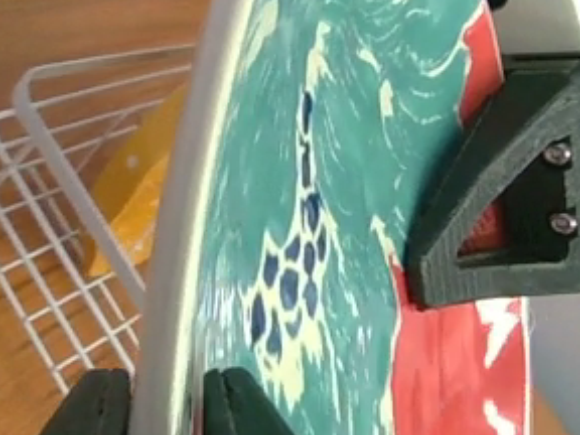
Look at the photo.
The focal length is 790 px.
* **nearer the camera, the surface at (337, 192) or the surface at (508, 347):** The surface at (337, 192).
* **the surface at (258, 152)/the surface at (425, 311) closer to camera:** The surface at (258, 152).
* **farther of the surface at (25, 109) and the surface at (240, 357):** The surface at (25, 109).
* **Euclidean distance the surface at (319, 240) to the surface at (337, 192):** 12 mm.
